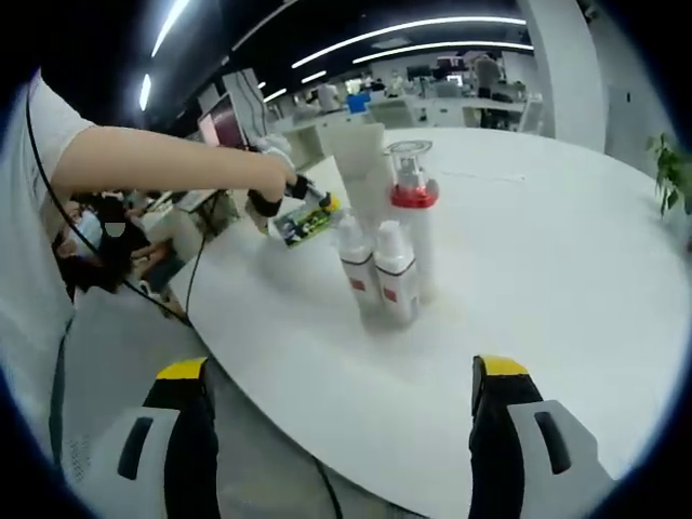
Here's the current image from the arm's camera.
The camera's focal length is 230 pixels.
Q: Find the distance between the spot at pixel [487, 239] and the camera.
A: 286 mm.
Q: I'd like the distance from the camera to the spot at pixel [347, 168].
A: 204 mm.
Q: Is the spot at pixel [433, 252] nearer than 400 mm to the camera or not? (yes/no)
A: Yes.
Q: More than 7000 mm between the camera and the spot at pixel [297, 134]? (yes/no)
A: No.
